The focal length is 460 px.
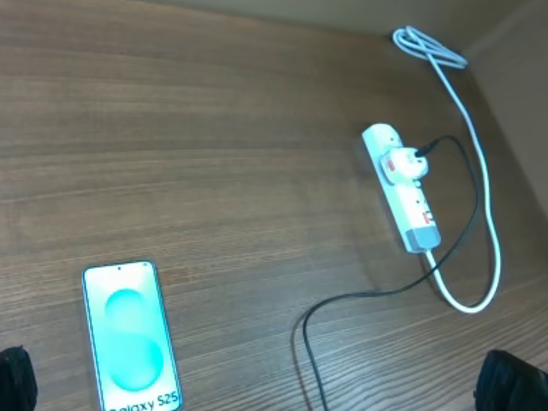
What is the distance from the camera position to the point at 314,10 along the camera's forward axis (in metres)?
0.745

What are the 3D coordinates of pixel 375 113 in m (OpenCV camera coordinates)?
(0.167, -0.153, 0.762)

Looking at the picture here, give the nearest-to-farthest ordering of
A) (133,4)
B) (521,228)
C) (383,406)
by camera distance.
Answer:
(383,406), (133,4), (521,228)

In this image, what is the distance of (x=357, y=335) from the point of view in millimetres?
557

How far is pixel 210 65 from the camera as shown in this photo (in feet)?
2.034

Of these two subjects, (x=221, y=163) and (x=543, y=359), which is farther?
(x=543, y=359)

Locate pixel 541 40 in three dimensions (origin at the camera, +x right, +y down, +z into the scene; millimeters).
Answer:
(517, -320, 892)

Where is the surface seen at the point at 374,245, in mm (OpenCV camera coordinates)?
(137, 55, 633)

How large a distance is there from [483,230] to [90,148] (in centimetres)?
63.5

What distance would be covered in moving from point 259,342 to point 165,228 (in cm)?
15.9

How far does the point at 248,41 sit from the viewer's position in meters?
0.680

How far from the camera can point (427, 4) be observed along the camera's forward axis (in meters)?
0.827

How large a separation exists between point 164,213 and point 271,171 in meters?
0.163

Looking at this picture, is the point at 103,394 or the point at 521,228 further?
the point at 521,228

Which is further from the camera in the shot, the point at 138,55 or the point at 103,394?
the point at 138,55

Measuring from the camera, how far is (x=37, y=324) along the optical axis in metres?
0.389

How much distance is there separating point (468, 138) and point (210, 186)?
56.9cm

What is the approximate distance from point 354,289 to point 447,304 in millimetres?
169

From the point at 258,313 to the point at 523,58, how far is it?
77.9cm

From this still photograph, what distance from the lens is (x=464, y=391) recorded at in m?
0.609

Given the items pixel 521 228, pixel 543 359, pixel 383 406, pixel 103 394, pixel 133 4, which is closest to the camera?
pixel 103 394

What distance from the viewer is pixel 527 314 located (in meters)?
0.745

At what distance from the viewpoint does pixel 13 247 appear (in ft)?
1.330
